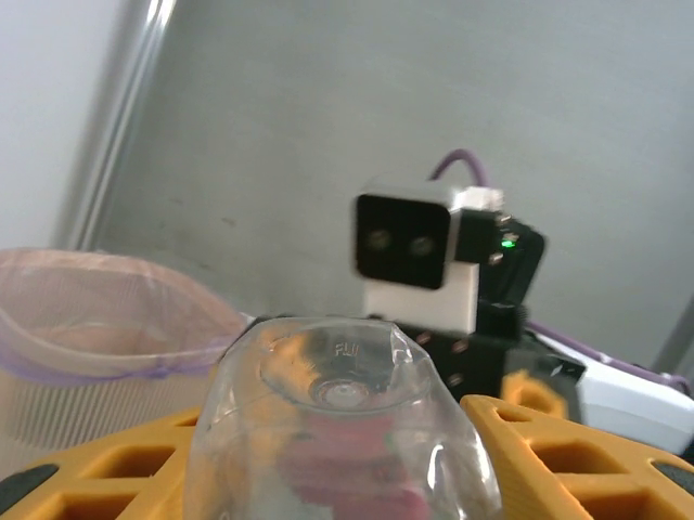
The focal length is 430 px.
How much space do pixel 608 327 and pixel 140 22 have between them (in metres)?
0.958

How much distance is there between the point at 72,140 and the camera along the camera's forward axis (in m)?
0.714

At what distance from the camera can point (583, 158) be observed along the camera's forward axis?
70.8 cm

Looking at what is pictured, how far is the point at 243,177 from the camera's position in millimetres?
784

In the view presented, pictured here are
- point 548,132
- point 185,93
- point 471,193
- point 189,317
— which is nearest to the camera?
point 471,193

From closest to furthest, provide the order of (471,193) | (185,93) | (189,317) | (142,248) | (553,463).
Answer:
(553,463) < (471,193) < (189,317) < (185,93) < (142,248)

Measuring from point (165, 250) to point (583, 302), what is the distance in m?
0.773

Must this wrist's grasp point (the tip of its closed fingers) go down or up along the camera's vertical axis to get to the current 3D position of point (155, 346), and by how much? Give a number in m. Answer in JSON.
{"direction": "down", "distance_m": 0.087}

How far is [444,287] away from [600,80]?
69.7cm

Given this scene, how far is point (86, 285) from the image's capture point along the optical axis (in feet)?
1.832

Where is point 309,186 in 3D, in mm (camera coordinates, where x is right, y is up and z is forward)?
(-59, 133, 773)

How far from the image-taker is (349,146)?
75.5cm

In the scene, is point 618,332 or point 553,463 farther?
point 618,332

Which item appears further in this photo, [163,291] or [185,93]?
[185,93]

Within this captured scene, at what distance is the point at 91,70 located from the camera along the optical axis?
69.7 cm

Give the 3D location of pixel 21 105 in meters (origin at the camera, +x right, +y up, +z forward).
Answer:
(-0.460, 0.222, 0.605)

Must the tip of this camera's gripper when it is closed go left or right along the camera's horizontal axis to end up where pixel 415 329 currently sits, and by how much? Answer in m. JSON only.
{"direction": "right", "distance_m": 0.031}

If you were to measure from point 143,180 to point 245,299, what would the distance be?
11.69 inches

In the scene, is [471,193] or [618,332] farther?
[618,332]

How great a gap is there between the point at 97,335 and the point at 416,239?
0.572 m

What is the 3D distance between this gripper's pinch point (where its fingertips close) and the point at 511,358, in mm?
96

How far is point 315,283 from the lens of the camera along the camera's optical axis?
0.795m

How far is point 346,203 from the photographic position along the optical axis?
769mm

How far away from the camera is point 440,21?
704mm

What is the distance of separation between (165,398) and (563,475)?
433 millimetres

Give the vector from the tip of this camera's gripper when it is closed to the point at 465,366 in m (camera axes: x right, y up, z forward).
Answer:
(0.050, -0.010, 0.087)

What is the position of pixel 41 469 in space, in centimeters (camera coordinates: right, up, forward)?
(-4.5, -3.2, 6.4)
